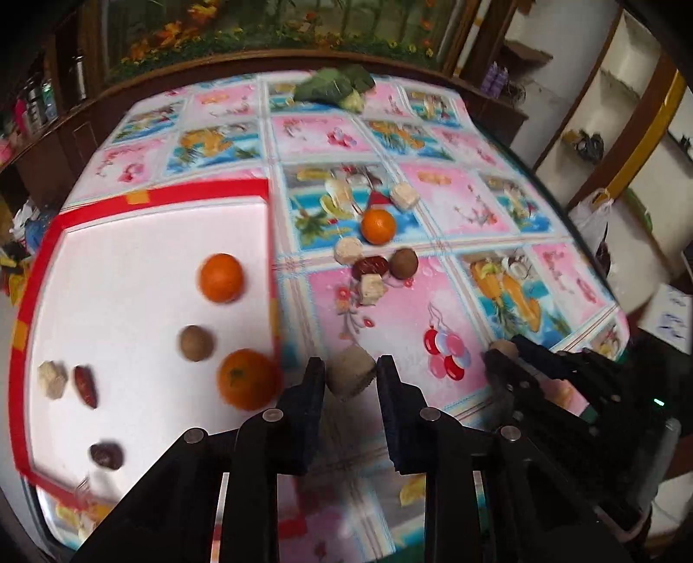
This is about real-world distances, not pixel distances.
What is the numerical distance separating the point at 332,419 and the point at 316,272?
0.358ft

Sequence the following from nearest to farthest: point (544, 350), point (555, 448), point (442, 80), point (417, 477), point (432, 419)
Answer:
1. point (432, 419)
2. point (555, 448)
3. point (417, 477)
4. point (544, 350)
5. point (442, 80)

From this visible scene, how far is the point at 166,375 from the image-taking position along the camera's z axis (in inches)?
5.40

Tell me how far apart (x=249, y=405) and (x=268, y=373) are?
0.069 feet

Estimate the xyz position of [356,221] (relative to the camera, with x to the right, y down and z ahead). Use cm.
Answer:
(0.6, -6.9, 24.1)

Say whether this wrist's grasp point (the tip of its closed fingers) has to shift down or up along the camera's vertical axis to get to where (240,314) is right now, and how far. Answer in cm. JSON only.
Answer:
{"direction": "up", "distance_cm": 2.2}

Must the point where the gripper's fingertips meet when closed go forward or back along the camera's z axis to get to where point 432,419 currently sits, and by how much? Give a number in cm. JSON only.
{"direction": "back", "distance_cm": 6.0}

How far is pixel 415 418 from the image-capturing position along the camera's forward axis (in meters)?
0.075

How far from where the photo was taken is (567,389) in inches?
7.33

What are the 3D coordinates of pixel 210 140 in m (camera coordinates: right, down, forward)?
(-0.189, -0.209, 0.278)

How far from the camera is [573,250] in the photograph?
323 millimetres

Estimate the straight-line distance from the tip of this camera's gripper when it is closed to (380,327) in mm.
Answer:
66

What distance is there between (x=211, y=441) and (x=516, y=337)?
21.9cm

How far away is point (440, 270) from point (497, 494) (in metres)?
0.204

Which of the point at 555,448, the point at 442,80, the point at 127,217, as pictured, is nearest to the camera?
the point at 555,448

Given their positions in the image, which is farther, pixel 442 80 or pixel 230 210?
pixel 442 80

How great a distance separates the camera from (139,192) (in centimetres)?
17.5

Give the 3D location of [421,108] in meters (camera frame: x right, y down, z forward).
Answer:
(0.152, -0.404, 0.454)

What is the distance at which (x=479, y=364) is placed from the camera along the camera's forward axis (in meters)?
0.191

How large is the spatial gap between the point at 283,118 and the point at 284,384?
1.223 ft

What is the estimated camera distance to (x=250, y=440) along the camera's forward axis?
0.202ft

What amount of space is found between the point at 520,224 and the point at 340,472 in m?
0.365

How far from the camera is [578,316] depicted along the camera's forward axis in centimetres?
24.3

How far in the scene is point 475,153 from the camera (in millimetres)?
400

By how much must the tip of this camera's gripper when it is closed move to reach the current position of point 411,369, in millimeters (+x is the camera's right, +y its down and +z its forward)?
(43, 17, 49)

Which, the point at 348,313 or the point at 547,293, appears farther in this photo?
the point at 547,293

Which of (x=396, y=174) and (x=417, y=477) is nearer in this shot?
(x=417, y=477)
